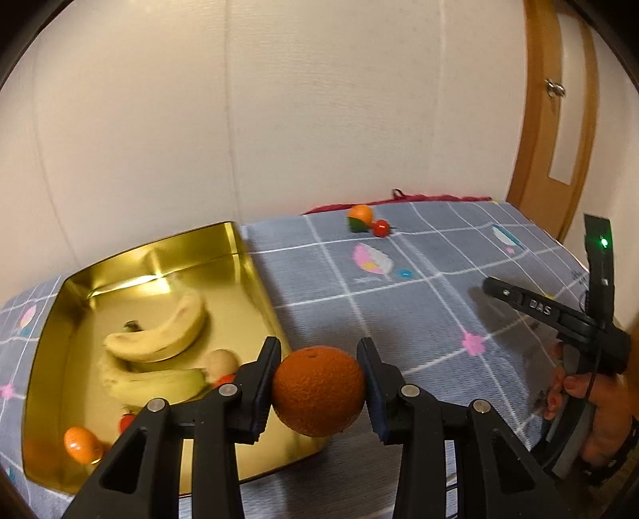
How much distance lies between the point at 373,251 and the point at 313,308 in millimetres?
135

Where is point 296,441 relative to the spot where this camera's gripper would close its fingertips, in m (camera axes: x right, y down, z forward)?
(-0.015, 0.085, 0.020)

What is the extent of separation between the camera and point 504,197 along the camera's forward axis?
583 mm

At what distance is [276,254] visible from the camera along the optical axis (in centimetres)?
32.8

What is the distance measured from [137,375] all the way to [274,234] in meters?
0.275

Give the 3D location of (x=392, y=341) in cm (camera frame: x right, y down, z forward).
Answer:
(7.2, 6.0, 22.2)

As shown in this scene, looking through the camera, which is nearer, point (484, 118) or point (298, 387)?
point (298, 387)

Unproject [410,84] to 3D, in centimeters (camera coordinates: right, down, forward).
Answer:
(17.5, -36.3, 32.9)

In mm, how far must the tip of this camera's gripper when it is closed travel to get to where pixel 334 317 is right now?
116

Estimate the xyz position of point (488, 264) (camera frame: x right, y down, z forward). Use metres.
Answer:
(0.270, -0.021, 0.318)

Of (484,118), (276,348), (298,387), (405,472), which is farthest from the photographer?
(484,118)

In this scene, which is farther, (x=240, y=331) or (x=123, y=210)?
(x=123, y=210)

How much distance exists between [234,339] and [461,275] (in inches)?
11.68

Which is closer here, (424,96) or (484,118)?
(424,96)

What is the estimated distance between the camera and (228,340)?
8.61 inches

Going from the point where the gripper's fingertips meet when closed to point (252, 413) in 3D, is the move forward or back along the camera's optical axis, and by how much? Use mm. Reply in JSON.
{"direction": "back", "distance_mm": 61}

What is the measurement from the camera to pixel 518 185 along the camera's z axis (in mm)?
584

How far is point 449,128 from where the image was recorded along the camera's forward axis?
40.4 cm

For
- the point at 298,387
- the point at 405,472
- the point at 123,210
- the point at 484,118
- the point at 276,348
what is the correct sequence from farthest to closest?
the point at 484,118 > the point at 123,210 > the point at 276,348 > the point at 298,387 > the point at 405,472

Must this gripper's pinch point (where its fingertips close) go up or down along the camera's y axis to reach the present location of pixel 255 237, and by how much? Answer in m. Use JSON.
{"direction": "up", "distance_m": 0.097}

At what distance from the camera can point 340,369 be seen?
0.088 m

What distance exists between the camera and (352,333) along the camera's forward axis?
0.231 metres

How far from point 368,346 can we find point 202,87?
1.325 feet

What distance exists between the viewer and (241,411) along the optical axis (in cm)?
7.0

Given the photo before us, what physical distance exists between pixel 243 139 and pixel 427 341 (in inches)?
15.01

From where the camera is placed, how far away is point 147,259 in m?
0.267

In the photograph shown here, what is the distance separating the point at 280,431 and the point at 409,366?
12.4cm
